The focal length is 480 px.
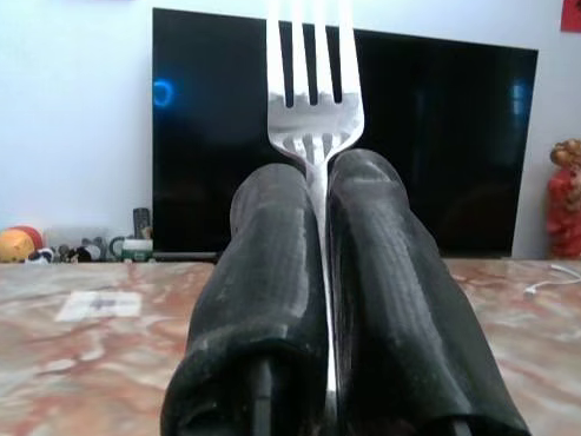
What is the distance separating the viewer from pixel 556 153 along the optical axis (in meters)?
1.319

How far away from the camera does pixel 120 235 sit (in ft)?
4.132

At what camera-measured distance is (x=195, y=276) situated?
0.728 metres

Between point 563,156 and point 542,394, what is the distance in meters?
1.090

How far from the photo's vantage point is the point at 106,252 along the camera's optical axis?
3.978 ft

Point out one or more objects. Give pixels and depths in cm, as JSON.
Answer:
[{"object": "silver fork", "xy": [316, 121], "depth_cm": 11.5}]

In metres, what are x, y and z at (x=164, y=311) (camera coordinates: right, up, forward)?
(-0.154, -0.115, 0.582)

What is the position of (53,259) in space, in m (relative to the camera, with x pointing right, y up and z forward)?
(-0.569, -0.101, 1.148)

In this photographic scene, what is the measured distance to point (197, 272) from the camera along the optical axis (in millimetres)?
749

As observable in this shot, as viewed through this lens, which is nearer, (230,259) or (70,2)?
(230,259)

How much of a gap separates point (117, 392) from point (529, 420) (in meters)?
0.340

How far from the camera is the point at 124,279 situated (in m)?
0.691

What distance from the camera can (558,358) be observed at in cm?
48.5

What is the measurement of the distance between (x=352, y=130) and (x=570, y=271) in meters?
0.879

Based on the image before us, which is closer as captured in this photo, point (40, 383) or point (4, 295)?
point (40, 383)

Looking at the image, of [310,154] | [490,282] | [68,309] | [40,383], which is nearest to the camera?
[310,154]

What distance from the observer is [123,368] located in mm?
440

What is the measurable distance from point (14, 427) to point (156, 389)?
0.346 feet
